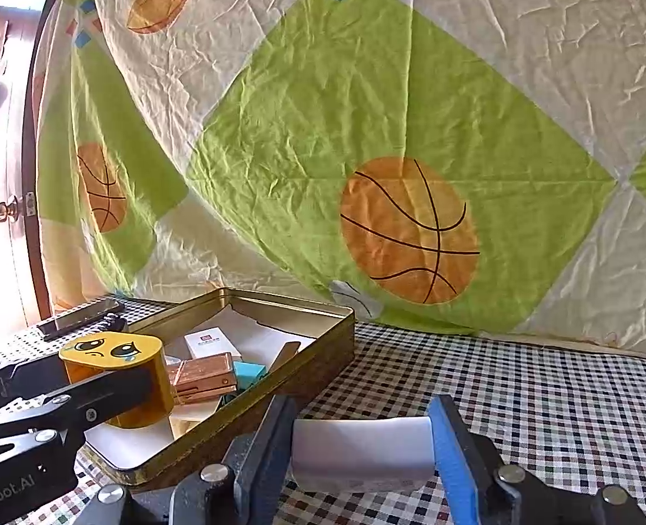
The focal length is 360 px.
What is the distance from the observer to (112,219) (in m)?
0.546

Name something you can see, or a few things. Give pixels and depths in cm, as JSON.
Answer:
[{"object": "white box", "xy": [362, 452], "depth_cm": 10.0}, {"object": "tablecloth", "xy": [621, 434], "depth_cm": 20.0}]

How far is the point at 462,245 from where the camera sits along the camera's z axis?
0.364 m

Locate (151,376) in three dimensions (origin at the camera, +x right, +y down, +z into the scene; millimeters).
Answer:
(-77, 48, 142)

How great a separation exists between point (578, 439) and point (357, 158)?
0.350 meters

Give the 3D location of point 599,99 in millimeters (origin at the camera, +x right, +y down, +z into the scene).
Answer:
(287, -191, 277)

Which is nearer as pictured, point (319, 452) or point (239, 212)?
point (319, 452)

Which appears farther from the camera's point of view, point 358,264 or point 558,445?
point 358,264

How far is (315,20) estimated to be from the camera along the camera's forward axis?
368mm

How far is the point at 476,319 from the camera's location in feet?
1.246

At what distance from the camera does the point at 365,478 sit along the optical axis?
0.098 meters

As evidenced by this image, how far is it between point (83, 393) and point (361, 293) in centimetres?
34.9

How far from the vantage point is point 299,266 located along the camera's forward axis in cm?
45.5

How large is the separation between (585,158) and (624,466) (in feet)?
0.990

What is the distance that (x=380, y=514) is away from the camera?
0.174m

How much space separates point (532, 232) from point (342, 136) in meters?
0.229

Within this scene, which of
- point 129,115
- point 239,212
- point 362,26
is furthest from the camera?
point 129,115

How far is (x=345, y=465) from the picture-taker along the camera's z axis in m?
0.099
